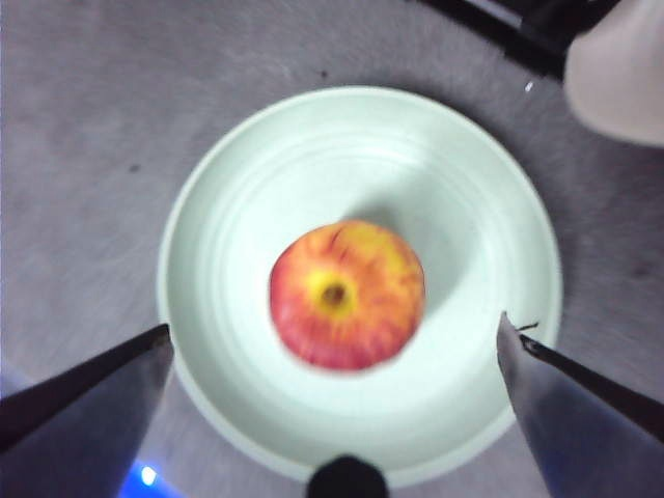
The gripper is lined up with the plate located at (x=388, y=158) once it moves 0.026 metres to the right and 0.027 metres up.
The forward offset of the plate from the gripper's fingertips along the tool axis is 0.131 metres.
Right now, the apple is 0.053 metres from the gripper tips.
